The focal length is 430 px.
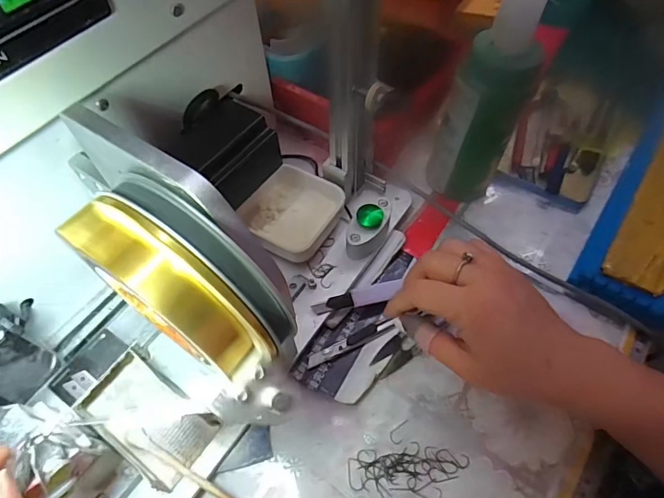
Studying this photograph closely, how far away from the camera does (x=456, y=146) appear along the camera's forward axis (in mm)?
382

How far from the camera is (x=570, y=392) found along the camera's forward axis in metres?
0.264

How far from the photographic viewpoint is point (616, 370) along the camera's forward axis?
0.894 feet

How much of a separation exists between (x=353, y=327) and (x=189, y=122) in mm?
210

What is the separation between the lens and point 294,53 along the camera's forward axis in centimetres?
41.8

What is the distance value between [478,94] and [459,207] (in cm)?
12.2

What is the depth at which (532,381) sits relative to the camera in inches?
10.22

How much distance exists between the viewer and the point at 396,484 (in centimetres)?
30.0

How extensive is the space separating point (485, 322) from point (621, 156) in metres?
0.319

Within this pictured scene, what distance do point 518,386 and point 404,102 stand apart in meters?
0.279

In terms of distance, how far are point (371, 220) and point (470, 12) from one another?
0.635 ft

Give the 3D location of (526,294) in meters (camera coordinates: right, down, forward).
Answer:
(0.126, 0.030, 0.277)

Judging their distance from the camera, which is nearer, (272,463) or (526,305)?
(526,305)

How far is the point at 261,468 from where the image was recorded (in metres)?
0.305

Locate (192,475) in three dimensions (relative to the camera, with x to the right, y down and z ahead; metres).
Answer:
(-0.094, 0.152, 0.286)

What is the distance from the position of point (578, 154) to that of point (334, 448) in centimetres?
37.8

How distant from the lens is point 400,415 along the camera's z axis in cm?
32.3

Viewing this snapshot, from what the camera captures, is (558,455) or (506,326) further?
(558,455)

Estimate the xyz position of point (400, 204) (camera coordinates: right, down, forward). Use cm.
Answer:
(6.4, -4.2, 40.4)

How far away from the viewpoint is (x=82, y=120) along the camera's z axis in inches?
7.94

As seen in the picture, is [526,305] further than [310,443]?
No

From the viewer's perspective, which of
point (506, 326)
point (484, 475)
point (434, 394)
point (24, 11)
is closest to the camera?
point (24, 11)

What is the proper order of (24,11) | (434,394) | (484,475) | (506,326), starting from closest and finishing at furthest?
(24,11), (506,326), (484,475), (434,394)
